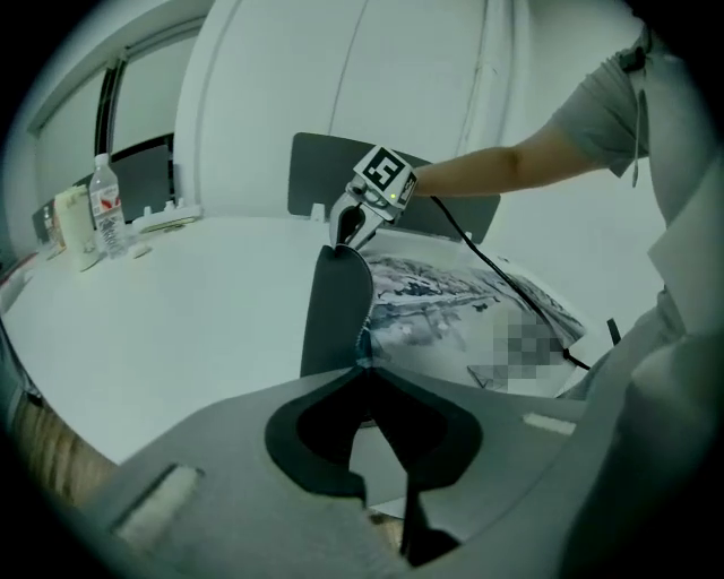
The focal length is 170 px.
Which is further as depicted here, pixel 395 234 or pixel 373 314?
pixel 395 234

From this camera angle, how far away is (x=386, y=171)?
22.3 cm

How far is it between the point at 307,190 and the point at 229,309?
41.4 centimetres

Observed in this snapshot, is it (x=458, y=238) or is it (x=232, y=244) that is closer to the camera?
(x=232, y=244)

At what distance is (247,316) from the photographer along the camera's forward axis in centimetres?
16.4

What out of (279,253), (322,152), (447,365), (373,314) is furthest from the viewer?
(322,152)

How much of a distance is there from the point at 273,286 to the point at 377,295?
0.143 metres

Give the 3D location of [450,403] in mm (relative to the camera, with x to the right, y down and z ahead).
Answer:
(38, 51, 61)

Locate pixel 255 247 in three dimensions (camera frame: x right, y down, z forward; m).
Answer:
(-0.218, -0.076, 0.302)

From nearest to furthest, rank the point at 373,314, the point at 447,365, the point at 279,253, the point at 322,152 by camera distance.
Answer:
the point at 447,365, the point at 373,314, the point at 279,253, the point at 322,152

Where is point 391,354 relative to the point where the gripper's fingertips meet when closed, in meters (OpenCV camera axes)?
(0.019, 0.015, 0.050)

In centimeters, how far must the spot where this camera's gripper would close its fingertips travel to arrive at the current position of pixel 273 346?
9.8

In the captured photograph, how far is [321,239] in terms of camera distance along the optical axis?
0.391m

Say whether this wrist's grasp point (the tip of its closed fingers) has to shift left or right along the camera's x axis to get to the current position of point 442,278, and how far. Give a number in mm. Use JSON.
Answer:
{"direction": "right", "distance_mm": 149}

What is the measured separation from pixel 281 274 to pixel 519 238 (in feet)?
3.655

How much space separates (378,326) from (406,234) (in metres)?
0.454

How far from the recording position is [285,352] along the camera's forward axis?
0.141 meters

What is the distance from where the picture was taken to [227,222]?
40.8cm

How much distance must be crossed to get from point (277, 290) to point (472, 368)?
0.252m

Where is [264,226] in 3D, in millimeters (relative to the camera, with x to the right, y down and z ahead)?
(-273, -160, 412)

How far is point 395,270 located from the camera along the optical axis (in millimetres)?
312

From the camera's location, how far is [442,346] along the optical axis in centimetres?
17.8

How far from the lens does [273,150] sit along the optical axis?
1.437 feet

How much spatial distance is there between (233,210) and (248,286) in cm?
52.2

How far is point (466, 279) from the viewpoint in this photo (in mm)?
343

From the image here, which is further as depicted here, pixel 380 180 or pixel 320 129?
pixel 320 129

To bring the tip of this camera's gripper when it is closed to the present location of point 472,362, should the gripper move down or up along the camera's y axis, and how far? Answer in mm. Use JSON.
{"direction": "down", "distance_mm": 34}
